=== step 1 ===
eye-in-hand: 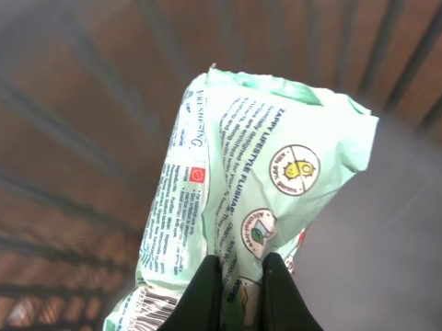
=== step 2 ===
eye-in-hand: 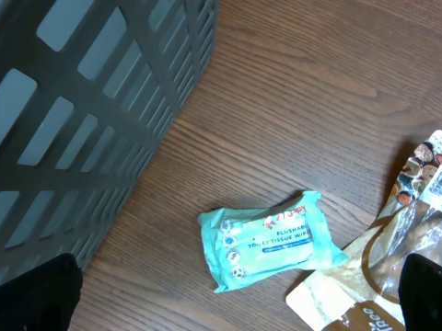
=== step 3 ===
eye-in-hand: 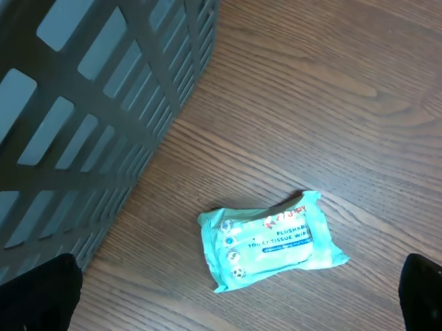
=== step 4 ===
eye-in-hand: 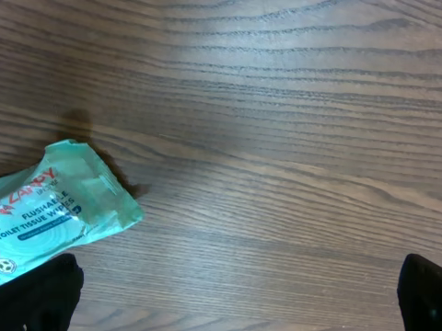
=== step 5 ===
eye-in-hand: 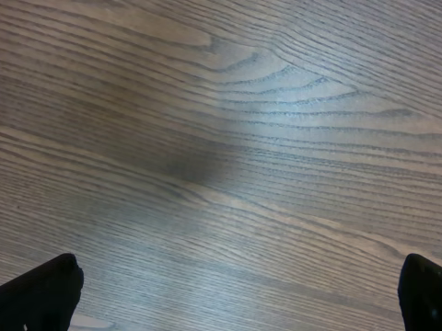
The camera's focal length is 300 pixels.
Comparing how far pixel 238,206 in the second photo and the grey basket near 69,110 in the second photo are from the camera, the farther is pixel 238,206 in the second photo.
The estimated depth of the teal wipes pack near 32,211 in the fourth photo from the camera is 19 centimeters.
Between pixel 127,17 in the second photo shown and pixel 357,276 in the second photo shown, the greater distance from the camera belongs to pixel 357,276 in the second photo shown.
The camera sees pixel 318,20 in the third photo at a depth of 33 centimeters.
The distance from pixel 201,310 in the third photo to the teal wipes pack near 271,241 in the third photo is 10 centimeters.
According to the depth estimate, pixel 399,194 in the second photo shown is 28 centimeters from the camera.
